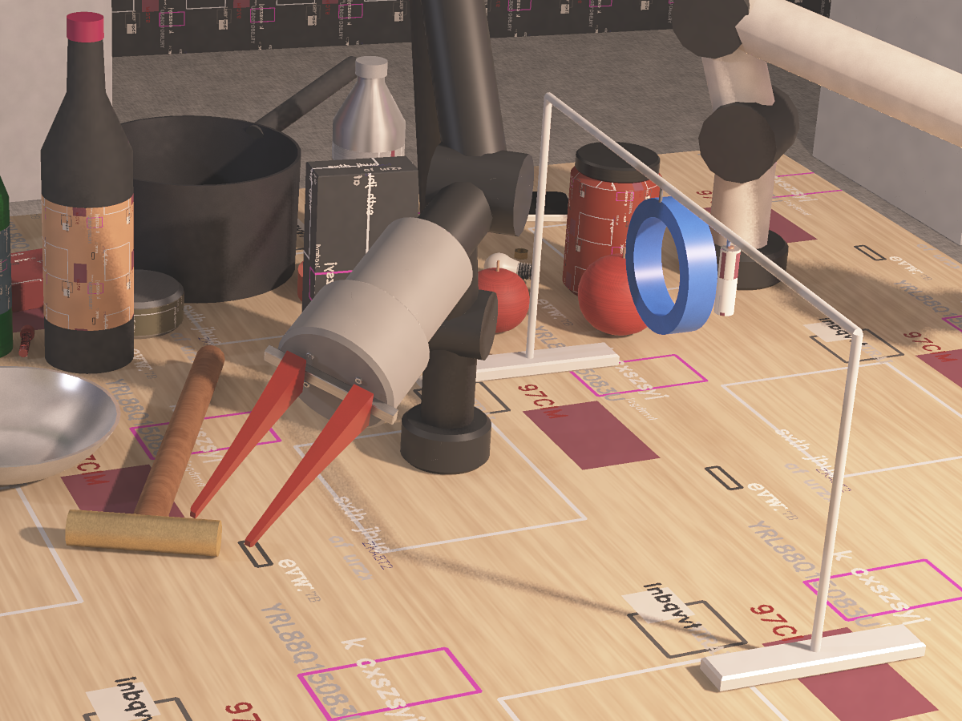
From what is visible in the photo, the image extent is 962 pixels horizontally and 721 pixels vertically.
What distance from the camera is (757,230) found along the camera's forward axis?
2212mm

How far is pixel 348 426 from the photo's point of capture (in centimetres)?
136.8

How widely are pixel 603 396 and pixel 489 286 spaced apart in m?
0.160

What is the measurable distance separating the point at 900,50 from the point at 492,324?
49.7 centimetres

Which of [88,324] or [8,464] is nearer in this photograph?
[8,464]

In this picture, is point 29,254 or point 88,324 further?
point 29,254

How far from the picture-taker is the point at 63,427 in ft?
6.037

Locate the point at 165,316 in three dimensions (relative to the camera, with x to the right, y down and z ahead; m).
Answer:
(-0.277, -0.039, 2.028)

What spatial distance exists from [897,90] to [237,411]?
640 millimetres

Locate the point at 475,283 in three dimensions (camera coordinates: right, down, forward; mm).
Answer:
(-4, -59, 1769)

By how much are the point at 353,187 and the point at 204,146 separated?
40.0cm

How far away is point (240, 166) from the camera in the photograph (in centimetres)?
225.0

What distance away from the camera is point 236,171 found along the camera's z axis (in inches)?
88.72

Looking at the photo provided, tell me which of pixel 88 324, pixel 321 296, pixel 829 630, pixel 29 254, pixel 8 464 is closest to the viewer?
pixel 321 296

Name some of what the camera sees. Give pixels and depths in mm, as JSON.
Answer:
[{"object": "battery", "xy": [727, 280], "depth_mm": 1646}]

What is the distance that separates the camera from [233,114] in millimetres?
4865

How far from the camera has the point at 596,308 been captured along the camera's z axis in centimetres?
206.5

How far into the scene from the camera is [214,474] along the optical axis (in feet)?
4.395
